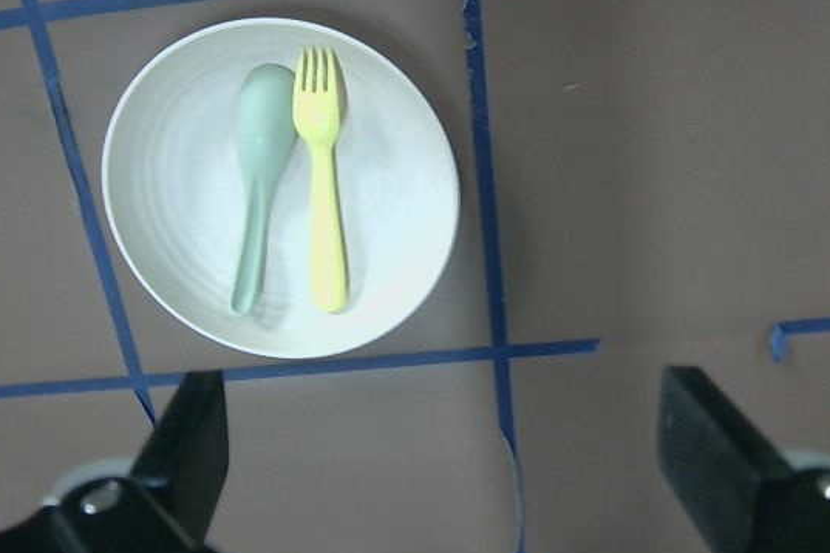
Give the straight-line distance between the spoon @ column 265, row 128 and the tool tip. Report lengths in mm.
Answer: 262 mm
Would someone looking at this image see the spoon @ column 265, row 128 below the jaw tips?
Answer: no
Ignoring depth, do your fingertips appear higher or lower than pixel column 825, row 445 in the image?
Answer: higher
